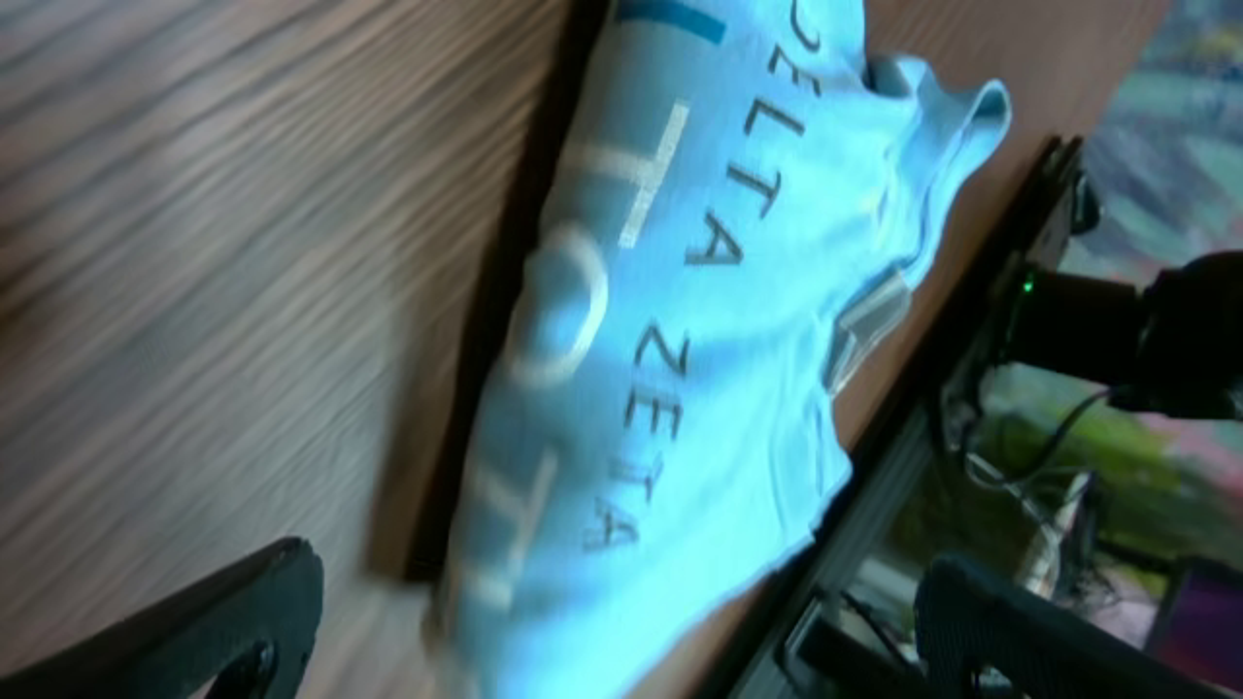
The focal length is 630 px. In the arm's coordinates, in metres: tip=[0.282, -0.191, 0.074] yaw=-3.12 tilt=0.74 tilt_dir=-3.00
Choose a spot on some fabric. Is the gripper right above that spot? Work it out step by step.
Fabric: at (770, 156)
Where the gripper would land: (382, 388)
Offset right in the picture: about 0.081 m
Offset up in the picture: about 0.055 m
Picture right, in the arm's axes = (cos(yaw), sin(yaw)) = (cos(-3.12), sin(-3.12)) = (-1.000, -0.022)
Picture up, in the arm's axes = (-sin(yaw), cos(yaw)) = (0.022, -1.000)
Move = offset right * picture right + offset up * picture up = 0.081 * (-1.000, -0.022) + 0.055 * (0.022, -1.000) = (-0.080, -0.057) m
Goal = tip + move = (0.282, -0.191) + (-0.080, -0.057) = (0.202, -0.248) m
Distance to move = sqrt((-0.080)^2 + (-0.057)^2) = 0.098 m
Lined up (within 0.02 m)? 0.098 >= 0.02, so no
